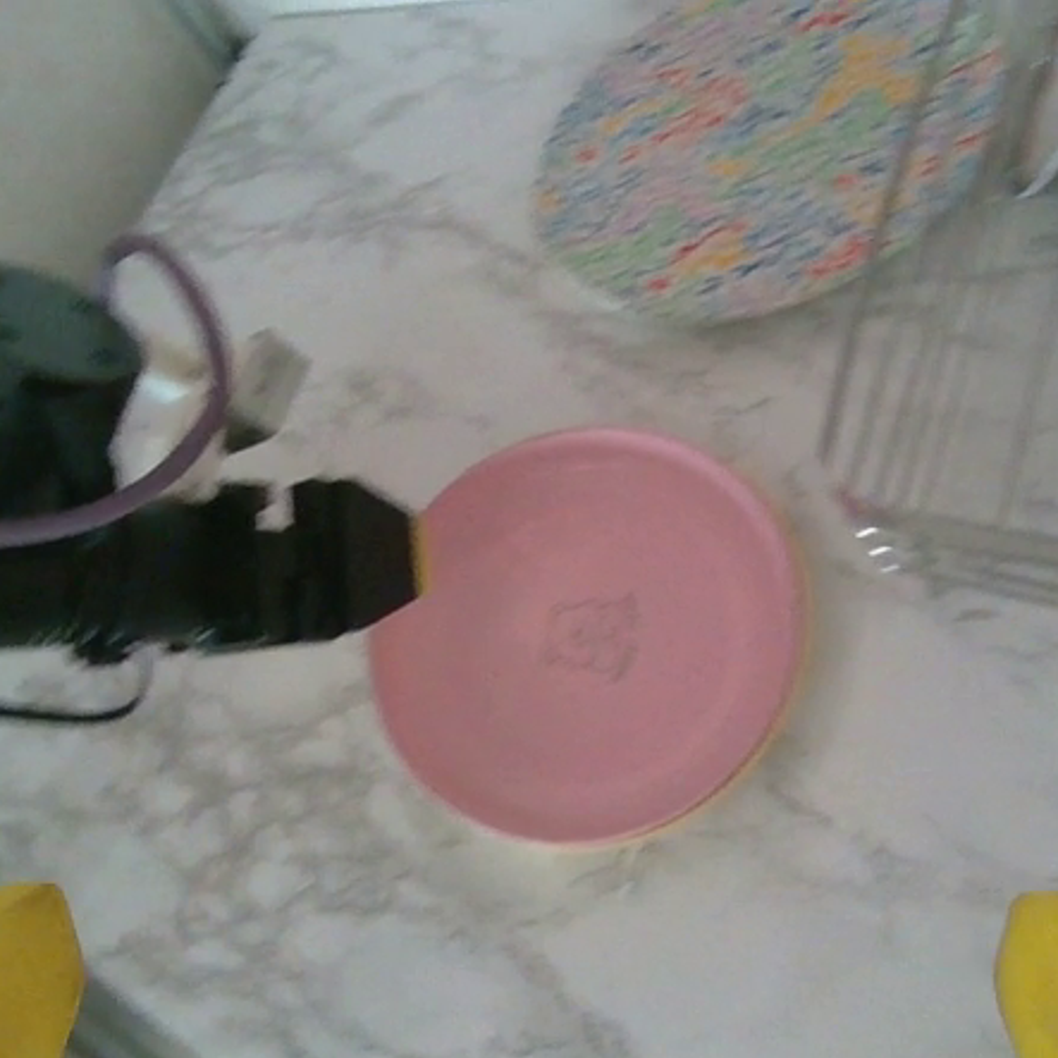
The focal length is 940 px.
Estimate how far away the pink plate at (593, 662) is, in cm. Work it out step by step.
Physical size ~ 19.2 cm
Edge pixels: (508, 832), (676, 442)
Apparent size = sqrt((676 - 508)**2 + (832 - 442)**2) = 425 px
Depth = focal length * physical size / apparent size = 940 * 19.2 / 425 = 42.5 cm
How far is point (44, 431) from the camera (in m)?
0.26
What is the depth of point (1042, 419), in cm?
41.1
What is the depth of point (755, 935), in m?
0.37
